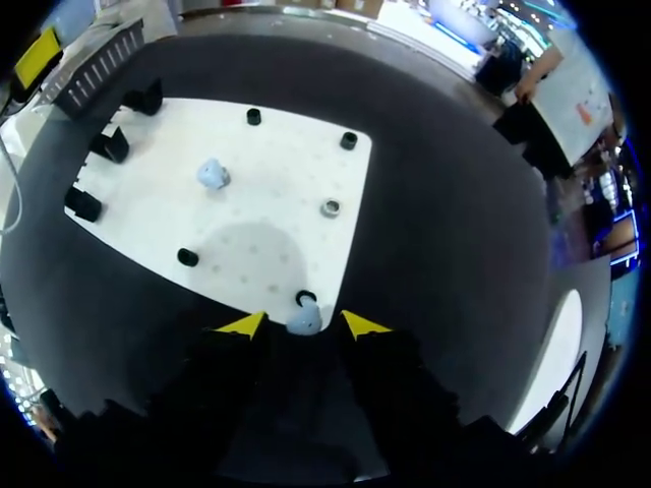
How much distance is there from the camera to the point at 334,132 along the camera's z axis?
16.2cm

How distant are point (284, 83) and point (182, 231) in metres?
0.171

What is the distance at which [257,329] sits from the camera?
93mm

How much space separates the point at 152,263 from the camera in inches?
4.91

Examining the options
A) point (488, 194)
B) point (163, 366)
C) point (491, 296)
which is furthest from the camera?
point (488, 194)

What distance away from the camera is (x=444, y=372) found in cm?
13.2

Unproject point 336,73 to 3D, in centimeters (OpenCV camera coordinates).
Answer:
(2.6, -18.5, 19.1)

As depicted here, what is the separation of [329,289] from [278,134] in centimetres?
12.2

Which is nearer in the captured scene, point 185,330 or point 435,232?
point 185,330

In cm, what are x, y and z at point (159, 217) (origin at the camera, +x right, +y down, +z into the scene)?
(-11.5, -1.5, 13.2)

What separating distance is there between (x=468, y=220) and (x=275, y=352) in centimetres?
20.0

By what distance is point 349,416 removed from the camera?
11.8 centimetres

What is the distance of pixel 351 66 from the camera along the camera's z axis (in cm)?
19.9

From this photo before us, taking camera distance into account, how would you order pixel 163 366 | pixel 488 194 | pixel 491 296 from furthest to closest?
pixel 488 194 > pixel 491 296 > pixel 163 366

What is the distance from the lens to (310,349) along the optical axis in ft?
0.423

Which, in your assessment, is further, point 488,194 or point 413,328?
point 488,194

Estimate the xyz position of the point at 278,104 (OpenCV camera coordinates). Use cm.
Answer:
(-3.2, -12.3, 17.0)

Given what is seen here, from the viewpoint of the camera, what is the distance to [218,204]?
0.138 meters

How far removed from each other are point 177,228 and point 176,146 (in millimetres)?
74

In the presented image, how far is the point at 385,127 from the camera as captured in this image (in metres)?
0.178

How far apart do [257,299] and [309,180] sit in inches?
3.44

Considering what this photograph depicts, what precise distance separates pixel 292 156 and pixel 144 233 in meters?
0.129

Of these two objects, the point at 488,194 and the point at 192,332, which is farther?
the point at 488,194
